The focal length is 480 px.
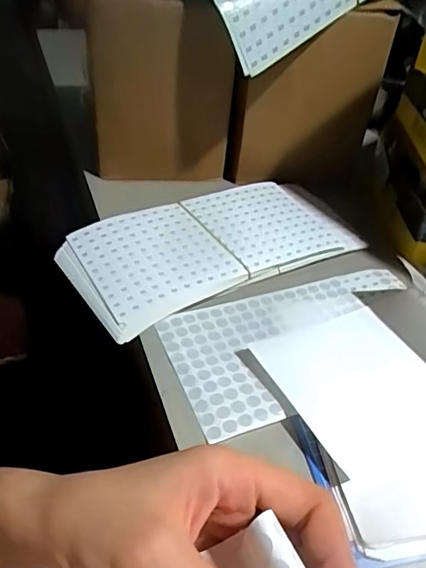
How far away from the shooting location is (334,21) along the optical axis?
47.3 cm

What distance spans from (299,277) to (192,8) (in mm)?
247

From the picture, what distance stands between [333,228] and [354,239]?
24 mm

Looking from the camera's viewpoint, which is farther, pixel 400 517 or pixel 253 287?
pixel 253 287

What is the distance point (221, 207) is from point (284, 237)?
7.5 cm

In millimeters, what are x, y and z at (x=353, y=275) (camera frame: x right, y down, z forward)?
(128, -4, 446)

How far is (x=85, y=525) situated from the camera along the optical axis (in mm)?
177

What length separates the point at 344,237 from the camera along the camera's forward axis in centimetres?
48.9

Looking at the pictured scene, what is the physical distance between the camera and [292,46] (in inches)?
18.42

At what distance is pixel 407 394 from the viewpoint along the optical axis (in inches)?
13.55

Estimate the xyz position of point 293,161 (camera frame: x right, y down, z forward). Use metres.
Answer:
(0.092, -0.134, 0.583)

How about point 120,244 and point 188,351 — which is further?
point 120,244

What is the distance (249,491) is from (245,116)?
0.426 meters

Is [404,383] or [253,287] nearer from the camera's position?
[404,383]

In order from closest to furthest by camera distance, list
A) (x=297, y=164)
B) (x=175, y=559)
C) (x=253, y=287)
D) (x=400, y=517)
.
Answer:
(x=175, y=559)
(x=400, y=517)
(x=253, y=287)
(x=297, y=164)

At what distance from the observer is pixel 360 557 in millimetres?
253

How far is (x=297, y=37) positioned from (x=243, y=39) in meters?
0.050

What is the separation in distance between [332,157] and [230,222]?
0.590 ft

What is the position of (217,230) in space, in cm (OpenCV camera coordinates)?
(0.5, -4.6, 46.6)

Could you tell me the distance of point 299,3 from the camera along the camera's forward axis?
18.10 inches

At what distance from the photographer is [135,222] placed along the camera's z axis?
1.538ft

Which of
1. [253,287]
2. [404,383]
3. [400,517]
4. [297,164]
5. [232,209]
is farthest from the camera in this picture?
[297,164]

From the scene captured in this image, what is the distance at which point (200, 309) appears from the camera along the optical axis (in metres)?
0.400
